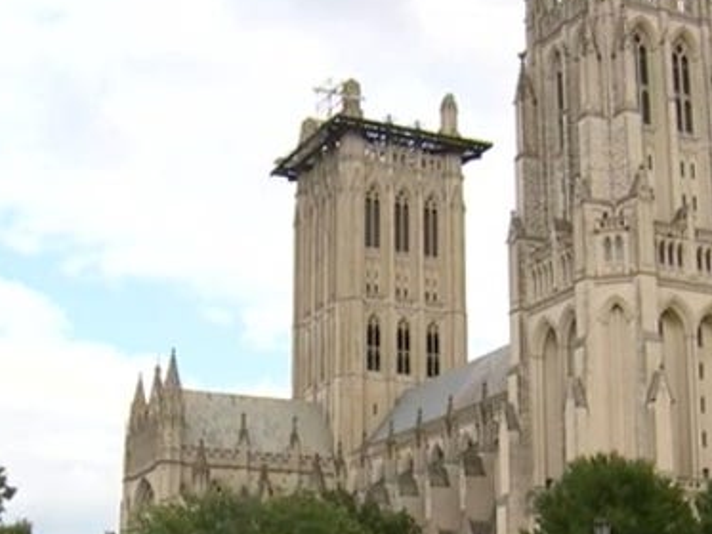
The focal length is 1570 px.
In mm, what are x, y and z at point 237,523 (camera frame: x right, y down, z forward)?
(-4391, 9546, 58327)

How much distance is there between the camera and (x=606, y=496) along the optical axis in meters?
58.3

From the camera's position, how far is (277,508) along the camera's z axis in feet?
192

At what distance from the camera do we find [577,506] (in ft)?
190

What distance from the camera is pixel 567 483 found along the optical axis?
59.3 m

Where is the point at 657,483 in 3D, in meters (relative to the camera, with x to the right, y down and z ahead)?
(11.61, 8.34, 59.87)

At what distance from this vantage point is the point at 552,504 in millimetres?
58783

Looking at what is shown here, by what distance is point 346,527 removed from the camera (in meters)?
62.9

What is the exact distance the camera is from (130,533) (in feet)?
218

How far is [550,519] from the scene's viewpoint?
58303 mm

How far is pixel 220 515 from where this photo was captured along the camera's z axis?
58923 mm
